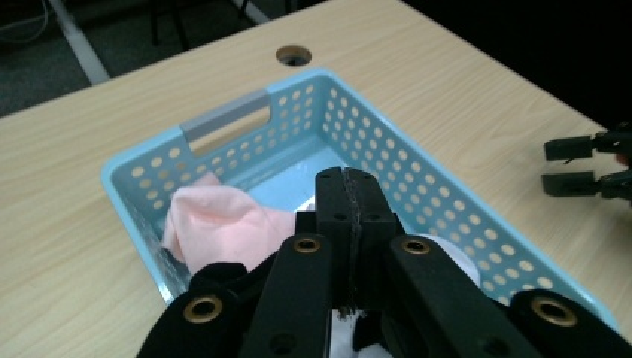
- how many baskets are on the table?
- there's one basket on the table.
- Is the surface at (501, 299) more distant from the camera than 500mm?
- no
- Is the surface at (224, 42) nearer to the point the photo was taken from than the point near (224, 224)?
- no
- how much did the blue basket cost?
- can't tell from a photo
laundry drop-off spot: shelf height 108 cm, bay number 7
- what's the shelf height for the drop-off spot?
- the shelf height is 108 cm.
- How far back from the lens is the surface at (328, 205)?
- 90mm
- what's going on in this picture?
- a black gripper is held over a light blue plastic basket with a pink cloth and some white stuff in it, on a wooden table, with another black gripper off to the right.
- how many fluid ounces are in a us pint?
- 16 fluid ounces
